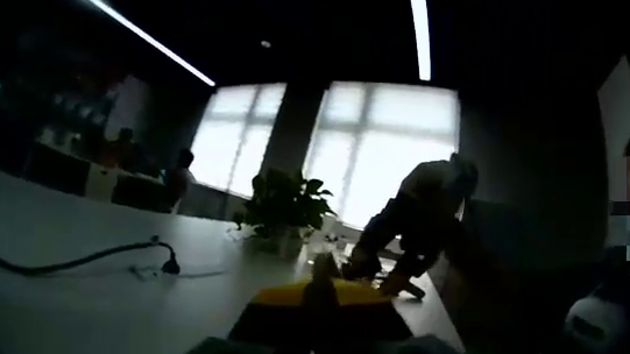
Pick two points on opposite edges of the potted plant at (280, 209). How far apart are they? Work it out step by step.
Physical span ≈ 35.1 cm
Edge pixels: (252, 195), (318, 229)
Apparent span = √((318 - 252)² + (229 - 195)²) = 74 px
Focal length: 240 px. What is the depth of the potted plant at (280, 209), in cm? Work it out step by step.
Depth = focal length · physical span / apparent span = 240 · 35.1 / 74 = 113.8 cm
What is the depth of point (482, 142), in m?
2.330
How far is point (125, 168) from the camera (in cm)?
241.8
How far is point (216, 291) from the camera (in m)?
0.404
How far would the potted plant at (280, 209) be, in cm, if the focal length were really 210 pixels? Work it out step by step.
Depth = focal length · physical span / apparent span = 210 · 35.1 / 74 = 99.6 cm
